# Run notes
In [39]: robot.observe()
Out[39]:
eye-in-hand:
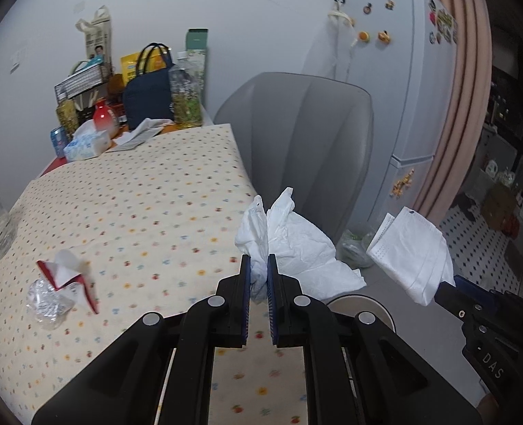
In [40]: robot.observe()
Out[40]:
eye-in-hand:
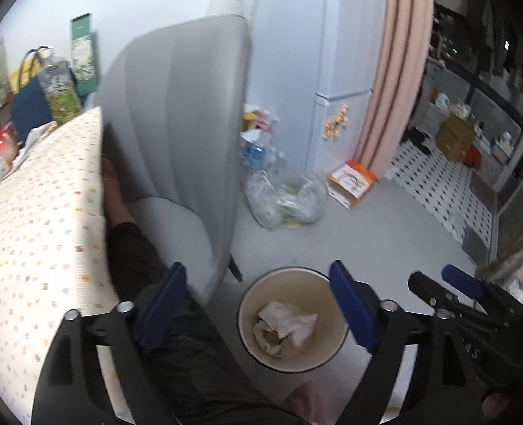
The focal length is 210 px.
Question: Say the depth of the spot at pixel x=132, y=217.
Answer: 0.469 m

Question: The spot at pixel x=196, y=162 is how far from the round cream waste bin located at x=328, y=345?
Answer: 0.509 m

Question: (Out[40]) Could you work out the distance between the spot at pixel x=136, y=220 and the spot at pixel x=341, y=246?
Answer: 0.884 m

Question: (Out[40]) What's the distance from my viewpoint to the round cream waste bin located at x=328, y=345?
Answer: 0.410 m

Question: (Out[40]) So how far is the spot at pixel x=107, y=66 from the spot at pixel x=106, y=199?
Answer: 0.637 m

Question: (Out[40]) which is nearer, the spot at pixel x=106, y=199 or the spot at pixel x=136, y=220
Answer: the spot at pixel x=106, y=199

